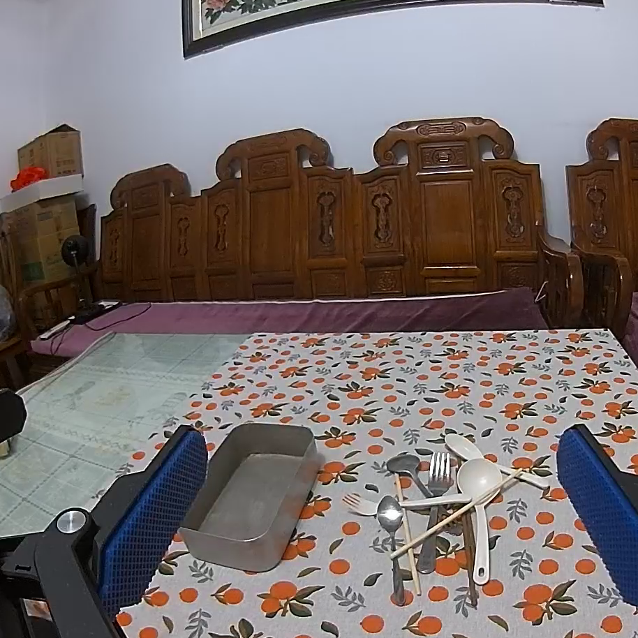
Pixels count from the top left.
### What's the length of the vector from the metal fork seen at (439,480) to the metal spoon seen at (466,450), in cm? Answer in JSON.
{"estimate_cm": 6.1}

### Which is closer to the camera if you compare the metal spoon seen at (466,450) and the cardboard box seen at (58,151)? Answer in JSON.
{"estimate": "metal spoon"}

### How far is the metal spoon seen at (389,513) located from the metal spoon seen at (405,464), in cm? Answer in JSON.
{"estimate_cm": 9.7}

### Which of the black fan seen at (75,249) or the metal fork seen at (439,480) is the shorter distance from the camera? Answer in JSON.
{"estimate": "metal fork"}

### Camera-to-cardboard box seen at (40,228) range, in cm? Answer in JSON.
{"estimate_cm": 160.9}

